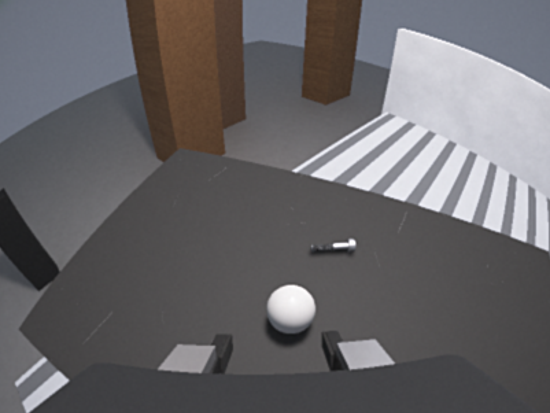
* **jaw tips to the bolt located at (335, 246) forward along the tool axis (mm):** 169
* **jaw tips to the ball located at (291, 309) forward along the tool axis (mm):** 83
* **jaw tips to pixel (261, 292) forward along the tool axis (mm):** 139
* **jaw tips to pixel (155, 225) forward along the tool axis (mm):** 202
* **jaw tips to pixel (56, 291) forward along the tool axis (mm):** 125
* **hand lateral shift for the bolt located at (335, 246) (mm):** right: 63
